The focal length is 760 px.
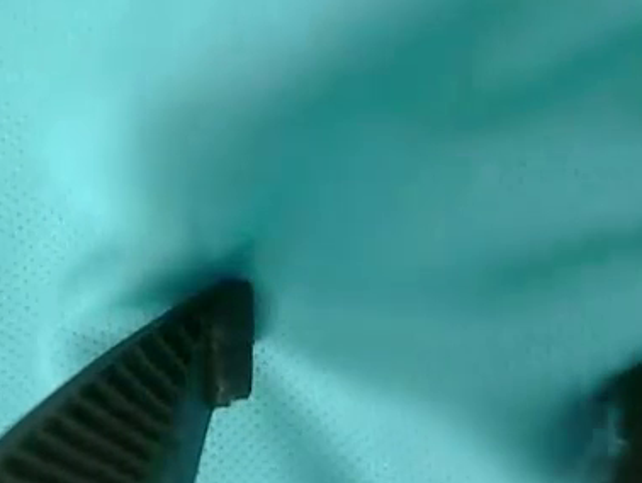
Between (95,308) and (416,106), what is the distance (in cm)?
6.1

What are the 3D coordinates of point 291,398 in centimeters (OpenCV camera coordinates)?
(-0.5, 2.5, 12.3)

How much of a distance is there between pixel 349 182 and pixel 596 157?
35 mm

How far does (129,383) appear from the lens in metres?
0.10

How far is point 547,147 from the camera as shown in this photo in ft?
0.35

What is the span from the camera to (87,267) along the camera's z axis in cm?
12.4

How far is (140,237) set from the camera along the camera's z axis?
0.394 ft

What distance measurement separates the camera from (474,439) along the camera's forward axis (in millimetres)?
119

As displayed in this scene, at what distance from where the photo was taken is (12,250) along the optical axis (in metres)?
0.13

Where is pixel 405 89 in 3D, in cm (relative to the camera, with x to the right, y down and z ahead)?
(1.2, -2.2, 10.9)

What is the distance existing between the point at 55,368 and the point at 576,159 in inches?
3.52

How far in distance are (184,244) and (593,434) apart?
0.07 metres

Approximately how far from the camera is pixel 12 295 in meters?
0.13

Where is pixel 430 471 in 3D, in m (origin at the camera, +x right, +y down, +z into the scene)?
(0.017, 0.035, 0.122)

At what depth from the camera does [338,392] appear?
121 mm

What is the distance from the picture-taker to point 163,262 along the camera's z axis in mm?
122

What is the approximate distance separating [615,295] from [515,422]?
0.02 m
